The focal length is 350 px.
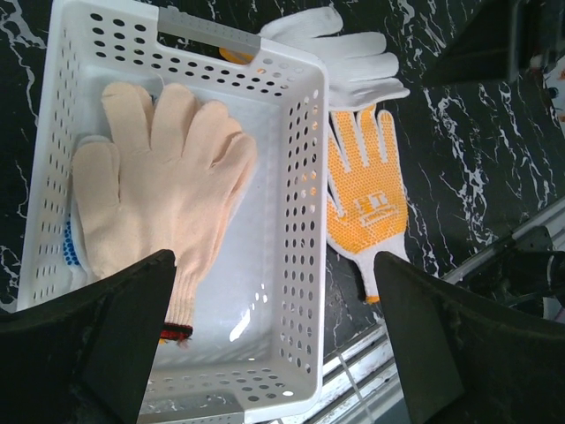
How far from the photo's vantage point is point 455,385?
0.082 m

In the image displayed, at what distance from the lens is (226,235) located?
13.27 inches

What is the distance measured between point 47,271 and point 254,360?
0.199 meters

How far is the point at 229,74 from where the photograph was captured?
0.316 metres

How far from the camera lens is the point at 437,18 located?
1.598 ft

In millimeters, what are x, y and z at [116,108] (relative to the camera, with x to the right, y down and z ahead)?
(-134, -89, 288)

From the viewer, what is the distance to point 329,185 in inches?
15.33

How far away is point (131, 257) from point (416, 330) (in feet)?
0.752

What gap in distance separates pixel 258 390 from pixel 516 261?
403mm

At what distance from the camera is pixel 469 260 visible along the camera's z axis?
0.469 m

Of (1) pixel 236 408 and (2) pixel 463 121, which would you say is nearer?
(1) pixel 236 408

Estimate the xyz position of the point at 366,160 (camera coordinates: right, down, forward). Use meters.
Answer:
(0.107, -0.065, 0.408)

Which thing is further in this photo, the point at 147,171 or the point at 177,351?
the point at 177,351

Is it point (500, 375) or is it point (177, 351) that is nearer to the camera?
point (500, 375)

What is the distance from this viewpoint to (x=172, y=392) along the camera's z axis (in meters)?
0.265

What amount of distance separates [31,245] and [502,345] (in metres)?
0.238

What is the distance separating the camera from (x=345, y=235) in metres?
0.387

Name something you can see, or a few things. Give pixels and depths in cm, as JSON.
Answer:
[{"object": "cream knit glove", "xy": [168, 176], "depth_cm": 29.1}, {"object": "blue-trimmed glove", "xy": [69, 246], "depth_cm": 27.8}]
